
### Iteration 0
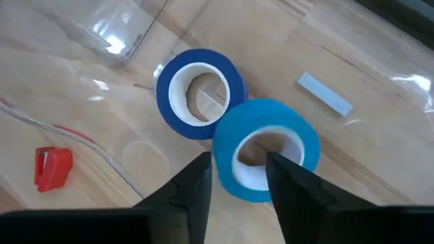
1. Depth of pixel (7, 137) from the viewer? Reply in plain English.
From where the picture was taken, pixel (7, 137) is about 22.6 centimetres away.
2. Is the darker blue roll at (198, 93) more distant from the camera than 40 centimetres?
no
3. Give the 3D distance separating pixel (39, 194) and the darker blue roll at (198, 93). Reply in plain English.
Straight-line distance, pixel (39, 194) to the darker blue roll at (198, 93): 19.2 centimetres.
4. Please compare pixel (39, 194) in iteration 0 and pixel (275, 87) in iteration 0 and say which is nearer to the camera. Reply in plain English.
Of the two, pixel (39, 194) in iteration 0 and pixel (275, 87) in iteration 0, the one nearest the camera is pixel (275, 87) in iteration 0.
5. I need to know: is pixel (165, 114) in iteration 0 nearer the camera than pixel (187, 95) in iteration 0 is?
yes

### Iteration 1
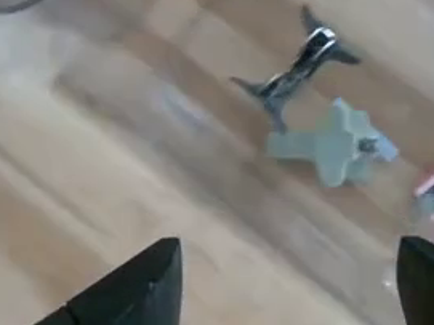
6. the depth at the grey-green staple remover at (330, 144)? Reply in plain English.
The camera is separated from the grey-green staple remover at (330, 144) by 27.6 centimetres.
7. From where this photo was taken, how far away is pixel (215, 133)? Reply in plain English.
Looking through the camera, pixel (215, 133) is about 28.7 centimetres away.

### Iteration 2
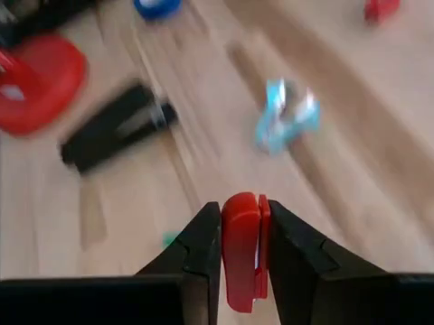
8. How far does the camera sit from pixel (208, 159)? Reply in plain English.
The distance between the lens and pixel (208, 159) is 27.9 centimetres.
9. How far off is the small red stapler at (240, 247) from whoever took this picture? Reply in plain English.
Relative to the camera, the small red stapler at (240, 247) sits at a depth of 9.7 centimetres.
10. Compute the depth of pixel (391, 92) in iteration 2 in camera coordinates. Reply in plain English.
Pixel (391, 92) in iteration 2 appears at a camera distance of 24.6 centimetres.
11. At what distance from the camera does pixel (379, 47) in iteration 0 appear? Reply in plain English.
The depth at pixel (379, 47) in iteration 0 is 14.5 centimetres.
